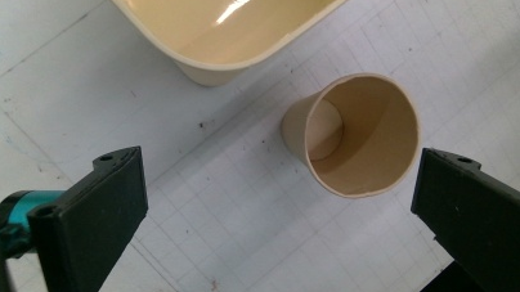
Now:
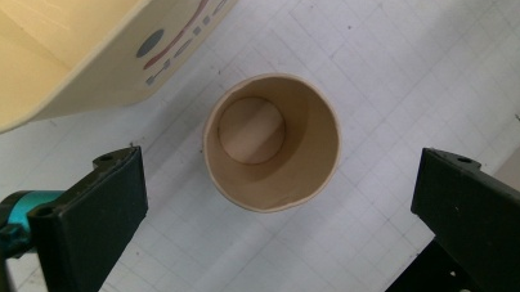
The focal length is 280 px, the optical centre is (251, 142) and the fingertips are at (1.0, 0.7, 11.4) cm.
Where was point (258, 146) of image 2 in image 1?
[316, 144]
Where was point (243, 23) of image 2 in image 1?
[320, 31]
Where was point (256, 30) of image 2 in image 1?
[330, 38]
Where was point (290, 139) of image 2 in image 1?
[348, 141]
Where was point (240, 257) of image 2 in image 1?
[281, 249]
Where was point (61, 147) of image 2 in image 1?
[136, 117]
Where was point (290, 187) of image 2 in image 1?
[361, 180]
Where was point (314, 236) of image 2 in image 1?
[352, 237]
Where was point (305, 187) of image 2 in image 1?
[378, 181]
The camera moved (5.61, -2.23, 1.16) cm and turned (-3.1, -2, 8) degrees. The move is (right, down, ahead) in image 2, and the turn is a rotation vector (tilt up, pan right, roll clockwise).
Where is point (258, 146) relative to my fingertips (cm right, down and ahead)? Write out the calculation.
In image 1: (316, 144)
Lens distortion: small
With the camera's turn undone = (316, 144) rotated by (3.1, 2, -8) degrees = (325, 119)
Parallax in x = 325 - 258 = 67 px
Pixels from centre = 325 - 251 = 74 px
Depth = (focal length × move right - pixels from centre × move ahead) / parallax = (280 × 5.61 - 74 × 1.16) / 67 = (1570.8 - 85.84) / 67 = 1484.96 / 67 = 22.2 cm
Right of the camera = (x - centre x) × depth / focal length = (258 - 251) × 22.2 / 280 = 0.6 cm
Down from the camera = (y - centre y) × depth / focal length = (146 - 142) × 22.2 / 280 = 0.3 cm
Offset = (right, down, depth) - fingertips = (0.6, 0.3, 22.2) - (1.0, 0.7, 11.4) = (-0.4, -0.4, 10.8) cm
Would closing now pinch that exact spot? no
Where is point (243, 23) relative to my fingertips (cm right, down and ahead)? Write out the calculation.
In image 1: (320, 31)
Lens distortion: small
With the camera's turn undone = (320, 31) rotated by (3.1, 2, -8) degrees = (314, 2)
Parallax in x = 314 - 243 = 71 px
Pixels from centre = 314 - 251 = 63 px
Depth = (focal length × move right - pixels from centre × move ahead) / parallax = (280 × 5.61 - 63 × 1.16) / 71 = (1570.8 - 73.08) / 71 = 1497.72 / 71 = 21.1 cm
Right of the camera = (x - centre x) × depth / focal length = (243 - 251) × 21.1 / 280 = -0.6 cm
Down from the camera = (y - centre y) × depth / focal length = (23 - 142) × 21.1 / 280 = -9.0 cm
Offset = (right, down, depth) - fingertips = (-0.6, -9.0, 21.1) - (1.0, 0.7, 11.4) = (-1.6, -9.7, 9.7) cm
Would closing now pinch that exact spot? no
